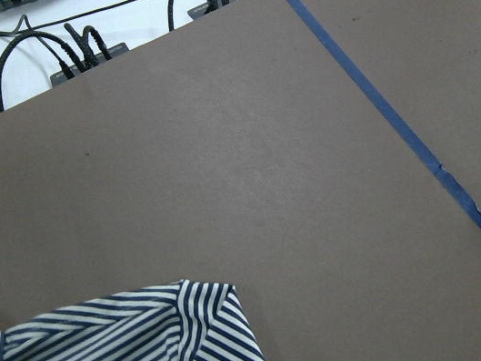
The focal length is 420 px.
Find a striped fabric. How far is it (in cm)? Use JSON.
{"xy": [171, 350], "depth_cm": 25.7}
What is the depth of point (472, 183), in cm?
29.2
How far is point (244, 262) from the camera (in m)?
0.28
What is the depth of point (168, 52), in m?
0.36
